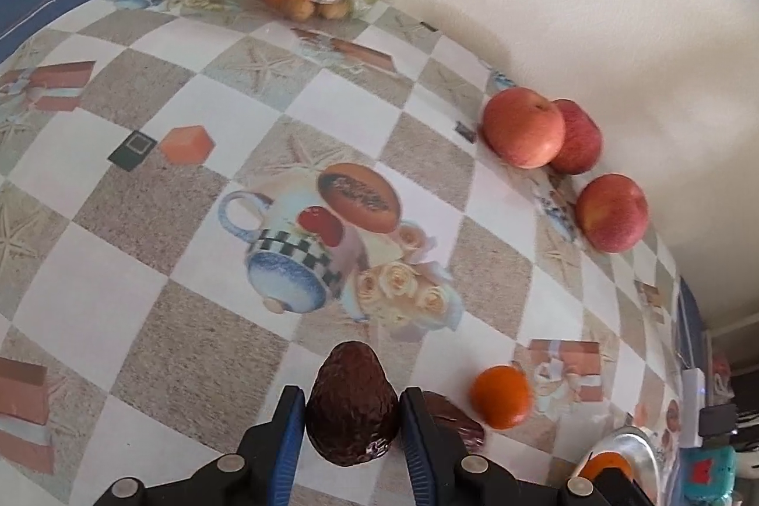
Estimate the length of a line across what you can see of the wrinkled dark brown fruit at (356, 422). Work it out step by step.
Actual size: about 3.6 cm
Opposite edges: (324, 362), (375, 458)
Apparent size = sqrt((375 - 324)^2 + (458 - 362)^2) = 109 px
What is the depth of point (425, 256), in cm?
19.8
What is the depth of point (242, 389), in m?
0.15
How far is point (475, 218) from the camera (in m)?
0.22
